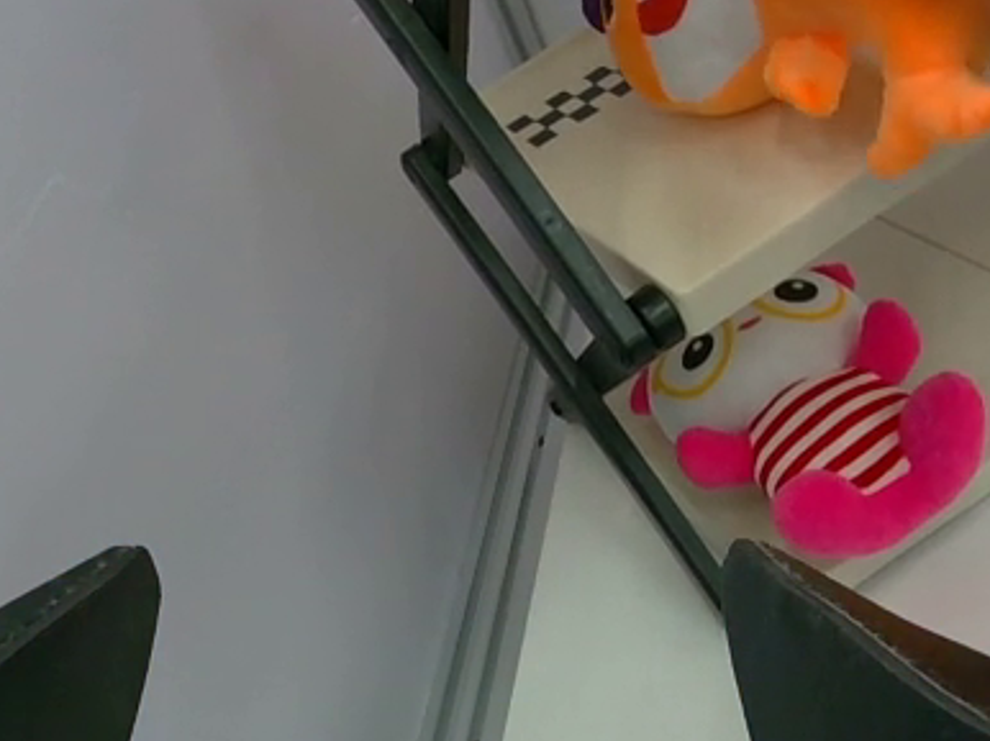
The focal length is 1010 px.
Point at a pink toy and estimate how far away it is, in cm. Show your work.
Location: (788, 403)
Edges: (738, 486), (919, 338)
Size in pixels = √((919 - 738)² + (486 - 338)²) = 234 px
Physical size ≈ 11.6 cm
Depth = focal length · physical size / size in pixels = 1010 · 11.6 / 234 = 50.1 cm
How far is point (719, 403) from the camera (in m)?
0.516
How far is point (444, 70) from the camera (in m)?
0.394
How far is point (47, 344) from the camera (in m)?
0.417
